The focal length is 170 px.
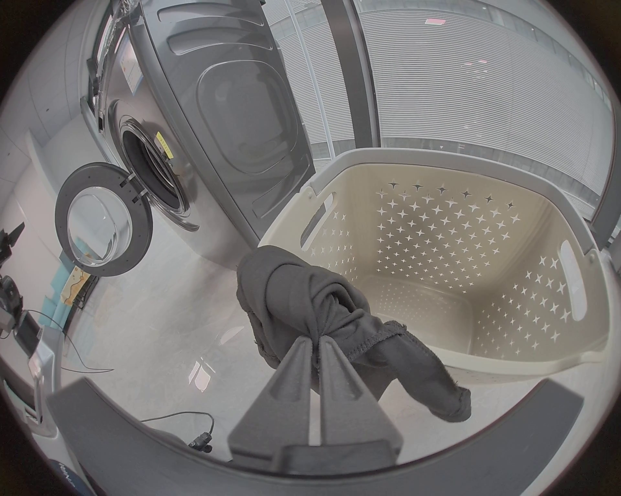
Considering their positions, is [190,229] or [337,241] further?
[190,229]

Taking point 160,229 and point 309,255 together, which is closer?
point 309,255

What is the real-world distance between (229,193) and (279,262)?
0.256 meters

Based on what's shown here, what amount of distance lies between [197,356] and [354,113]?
1.007 meters

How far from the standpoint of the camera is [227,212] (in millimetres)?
311

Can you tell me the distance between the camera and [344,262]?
0.337 m

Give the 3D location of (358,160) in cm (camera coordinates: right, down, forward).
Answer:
(7.7, -14.2, 24.9)

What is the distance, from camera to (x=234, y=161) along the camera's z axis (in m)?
0.293

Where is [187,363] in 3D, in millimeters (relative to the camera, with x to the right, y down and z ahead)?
(-429, 404, 427)

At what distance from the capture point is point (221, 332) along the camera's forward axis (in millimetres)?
486

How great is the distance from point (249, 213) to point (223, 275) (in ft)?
1.417

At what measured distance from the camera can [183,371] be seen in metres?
0.408

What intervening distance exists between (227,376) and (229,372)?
1.2 centimetres

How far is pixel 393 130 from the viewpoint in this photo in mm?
553

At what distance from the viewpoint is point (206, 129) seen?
0.732 feet

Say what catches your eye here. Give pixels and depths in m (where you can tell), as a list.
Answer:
- basket (452,161): 0.186 m
- dark garment (293,304)

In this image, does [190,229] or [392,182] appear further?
[190,229]

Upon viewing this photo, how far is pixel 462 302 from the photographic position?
33.6 centimetres
